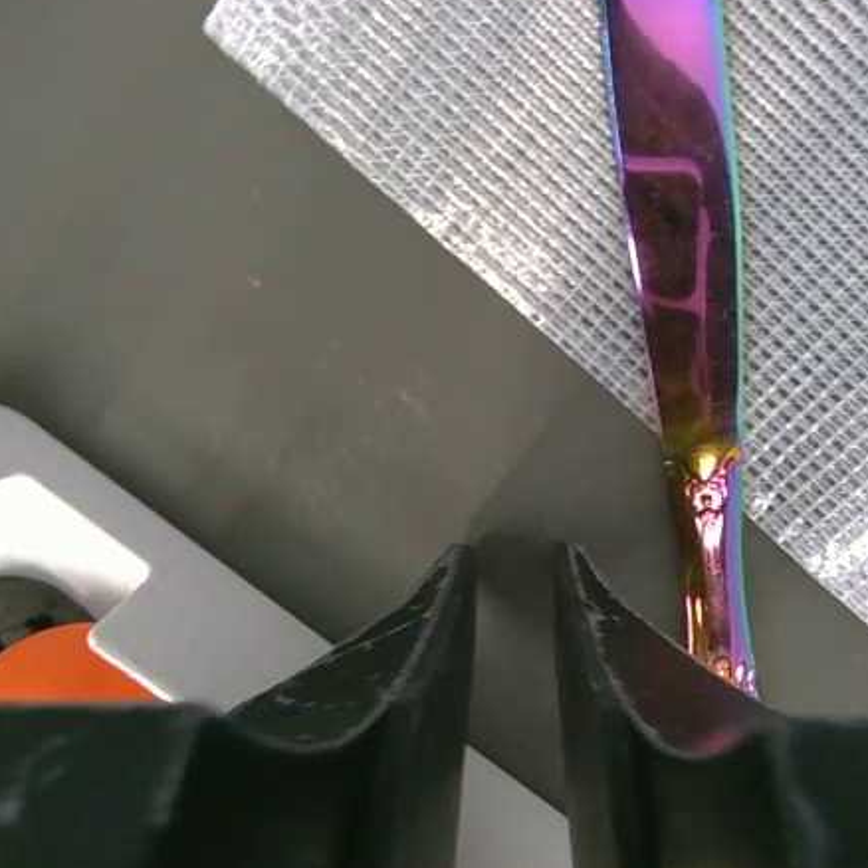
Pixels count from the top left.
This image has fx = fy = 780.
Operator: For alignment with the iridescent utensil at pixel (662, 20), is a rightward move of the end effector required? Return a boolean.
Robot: True
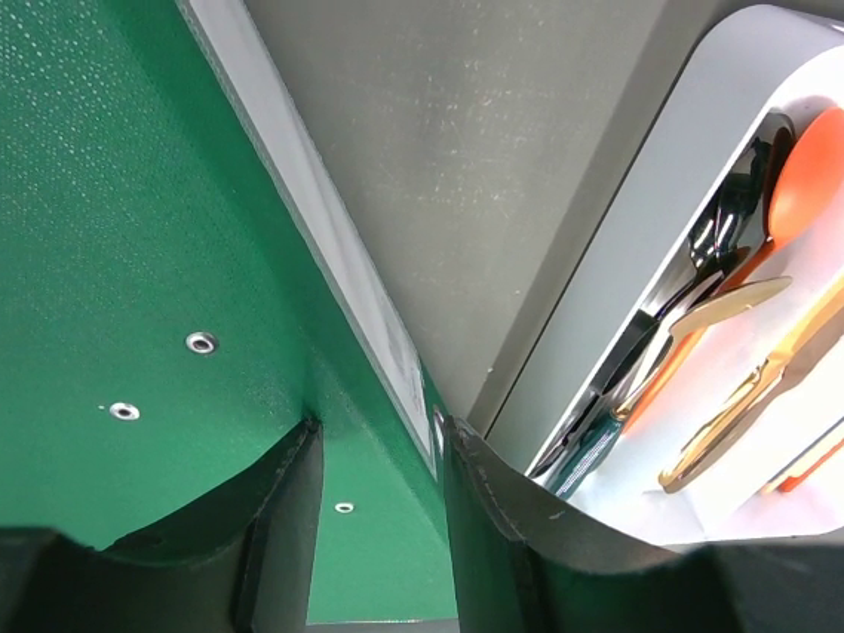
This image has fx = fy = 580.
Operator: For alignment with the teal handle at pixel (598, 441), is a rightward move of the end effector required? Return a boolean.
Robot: True
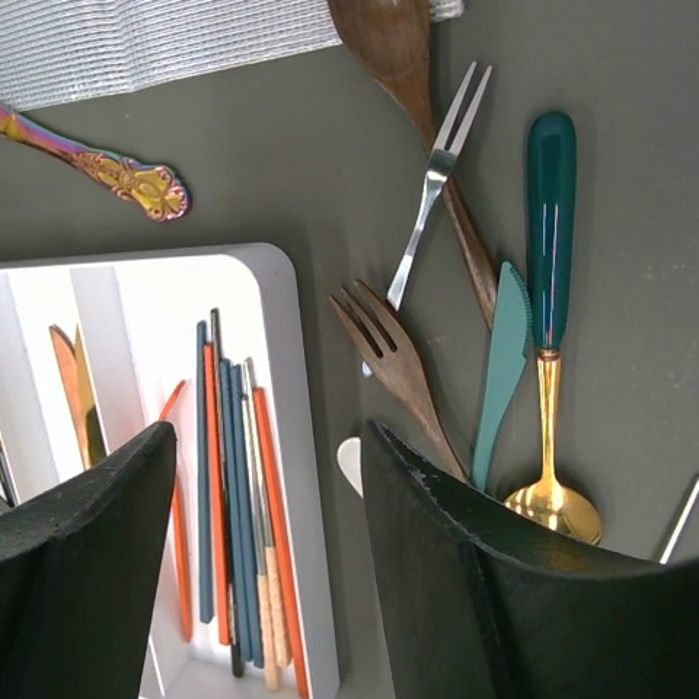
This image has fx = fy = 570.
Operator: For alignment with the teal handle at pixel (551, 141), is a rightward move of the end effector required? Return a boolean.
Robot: True
